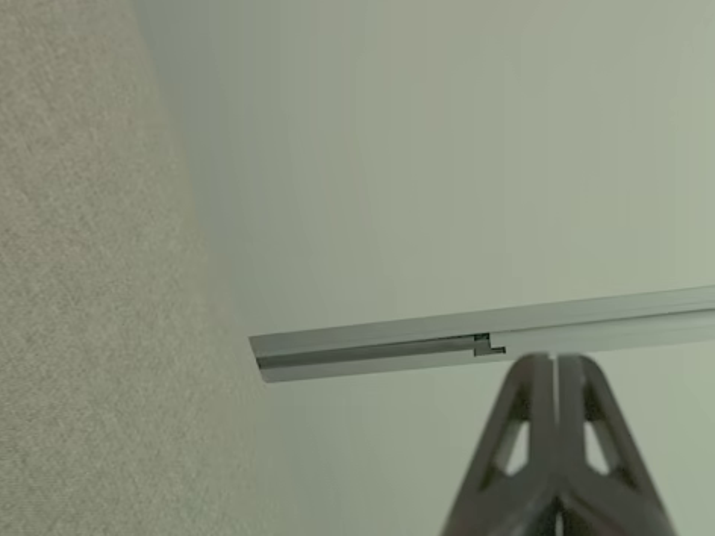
Is the spot at (374, 374) located more distant from the camera compared to the spot at (352, 11)? Answer: Yes.
Depth to the spot at (712, 333), please. Tell me briefly. Answer: Somewhere near 739 millimetres.
Taking 1100 millimetres as the threshold, is the spot at (373, 53) beyond it from the camera? Answer: No.
I'd like to know the distance between the spot at (352, 11) and the spot at (712, 333). Tell me briefly. Answer: Approximately 479 millimetres.
